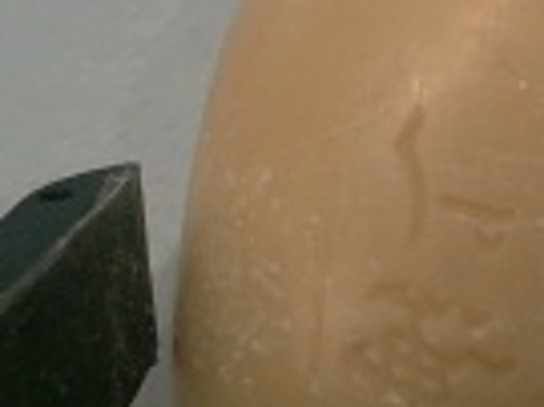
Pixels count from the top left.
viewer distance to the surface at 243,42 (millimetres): 95
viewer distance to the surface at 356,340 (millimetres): 81
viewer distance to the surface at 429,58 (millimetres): 82
